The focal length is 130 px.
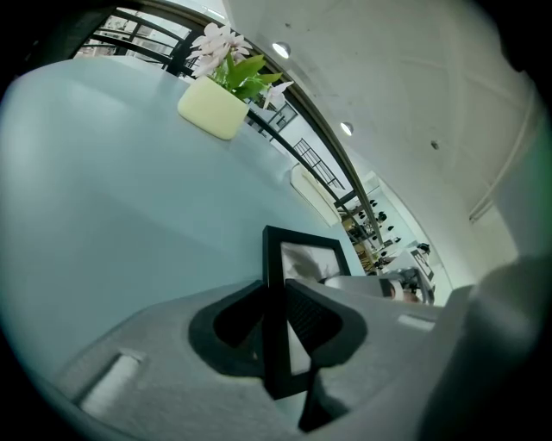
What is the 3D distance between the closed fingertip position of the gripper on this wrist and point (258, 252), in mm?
39

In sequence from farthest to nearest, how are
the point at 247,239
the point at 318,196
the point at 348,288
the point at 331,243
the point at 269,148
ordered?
1. the point at 269,148
2. the point at 318,196
3. the point at 331,243
4. the point at 247,239
5. the point at 348,288

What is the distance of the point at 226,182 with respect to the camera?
0.16 meters

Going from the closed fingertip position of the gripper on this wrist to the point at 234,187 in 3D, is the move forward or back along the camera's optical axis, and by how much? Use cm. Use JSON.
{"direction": "forward", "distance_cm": 5.6}

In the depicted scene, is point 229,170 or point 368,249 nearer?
point 229,170

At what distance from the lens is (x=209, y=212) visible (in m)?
0.12

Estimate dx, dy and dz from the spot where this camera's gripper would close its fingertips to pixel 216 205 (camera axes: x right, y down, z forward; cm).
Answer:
(-6.9, -6.6, 1.9)

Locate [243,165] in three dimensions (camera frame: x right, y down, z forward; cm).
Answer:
(-5.6, -9.2, 21.8)

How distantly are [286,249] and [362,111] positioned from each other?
5074mm

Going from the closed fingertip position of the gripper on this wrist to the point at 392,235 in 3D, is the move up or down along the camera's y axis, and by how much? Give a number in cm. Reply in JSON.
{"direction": "down", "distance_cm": 69.9}

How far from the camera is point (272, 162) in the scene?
363 millimetres

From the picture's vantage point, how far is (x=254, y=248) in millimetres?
134

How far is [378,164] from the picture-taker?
11.530 ft

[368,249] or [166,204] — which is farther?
[368,249]

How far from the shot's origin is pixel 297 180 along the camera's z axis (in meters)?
0.35

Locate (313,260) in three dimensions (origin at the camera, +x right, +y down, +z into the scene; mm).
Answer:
(46, 52, 149)

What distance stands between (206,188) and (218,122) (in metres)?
0.14

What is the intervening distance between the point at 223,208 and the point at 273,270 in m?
0.08

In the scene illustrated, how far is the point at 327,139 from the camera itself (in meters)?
0.62

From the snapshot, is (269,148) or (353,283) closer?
(353,283)

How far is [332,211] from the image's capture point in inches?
15.73

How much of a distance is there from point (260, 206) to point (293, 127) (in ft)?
21.86

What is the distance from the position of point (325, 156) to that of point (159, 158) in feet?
20.44

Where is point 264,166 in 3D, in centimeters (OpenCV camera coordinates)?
(-2.5, -11.8, 28.8)

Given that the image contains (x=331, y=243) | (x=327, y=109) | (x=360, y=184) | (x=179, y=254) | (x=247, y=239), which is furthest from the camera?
(x=327, y=109)

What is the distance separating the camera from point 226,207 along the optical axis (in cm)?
13.7

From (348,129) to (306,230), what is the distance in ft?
16.23
